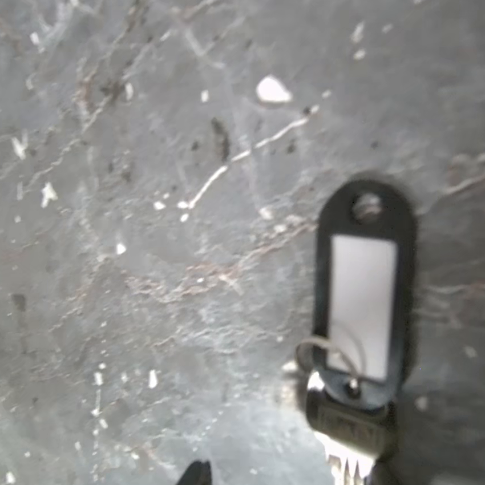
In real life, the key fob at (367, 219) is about five centimetres long.
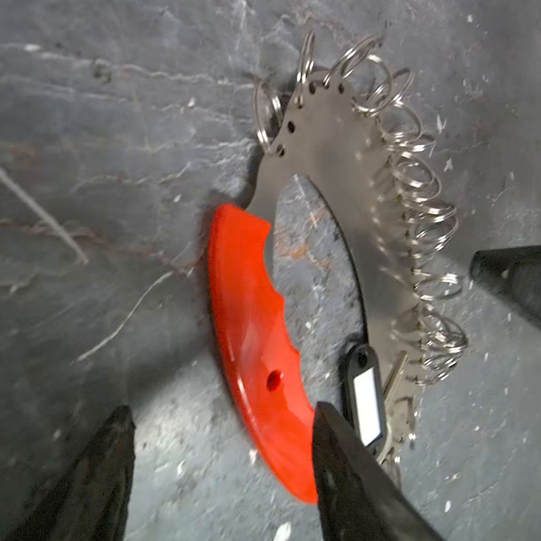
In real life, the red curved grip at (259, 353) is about eleven centimetres long.
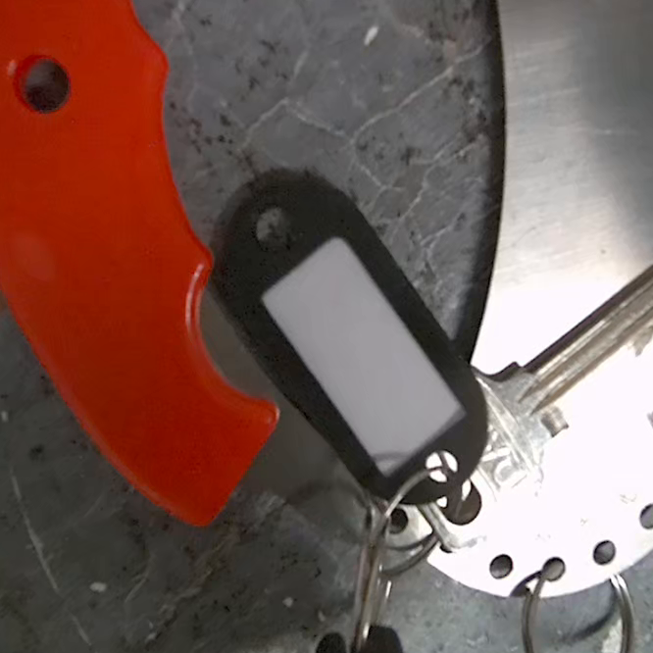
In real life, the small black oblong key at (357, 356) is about five centimetres long.
